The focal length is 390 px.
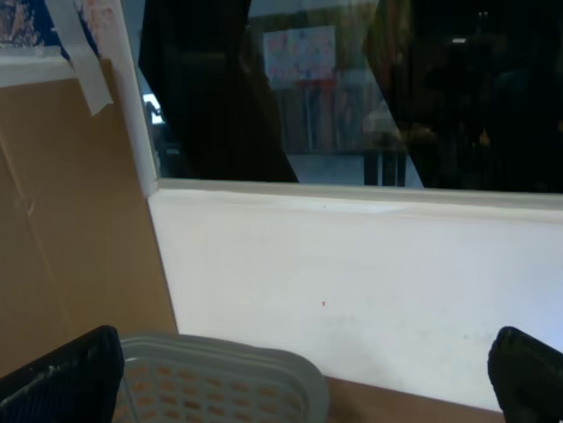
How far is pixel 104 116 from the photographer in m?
0.67

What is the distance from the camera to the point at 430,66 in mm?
539

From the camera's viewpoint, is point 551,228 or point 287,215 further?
point 287,215

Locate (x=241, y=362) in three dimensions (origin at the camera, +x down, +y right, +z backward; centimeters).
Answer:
(16.9, -4.5, -43.5)

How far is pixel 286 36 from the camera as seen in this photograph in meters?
0.61

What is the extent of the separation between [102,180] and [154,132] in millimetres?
154

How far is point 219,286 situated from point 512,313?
20.55 inches

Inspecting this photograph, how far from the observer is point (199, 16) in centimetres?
65.3

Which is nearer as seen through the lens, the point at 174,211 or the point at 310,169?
the point at 310,169

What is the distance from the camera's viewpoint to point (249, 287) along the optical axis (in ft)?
2.47

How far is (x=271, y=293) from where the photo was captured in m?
0.74

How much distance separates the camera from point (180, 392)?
480mm

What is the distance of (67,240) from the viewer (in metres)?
0.61

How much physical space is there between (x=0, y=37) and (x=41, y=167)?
0.563 ft

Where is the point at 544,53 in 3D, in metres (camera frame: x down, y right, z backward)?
(-0.206, 0.342, -0.479)

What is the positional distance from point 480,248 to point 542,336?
17.2 centimetres

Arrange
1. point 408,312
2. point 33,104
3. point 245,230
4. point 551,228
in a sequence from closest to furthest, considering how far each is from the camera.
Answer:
point 551,228, point 33,104, point 408,312, point 245,230

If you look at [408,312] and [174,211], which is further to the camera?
[174,211]

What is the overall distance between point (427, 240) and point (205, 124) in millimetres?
441

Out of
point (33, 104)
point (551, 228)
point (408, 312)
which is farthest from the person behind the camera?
point (408, 312)

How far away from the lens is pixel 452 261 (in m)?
0.58

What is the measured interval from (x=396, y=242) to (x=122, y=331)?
52.2cm

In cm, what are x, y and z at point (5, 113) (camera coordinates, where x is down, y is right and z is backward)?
(-12.8, -36.1, -52.2)
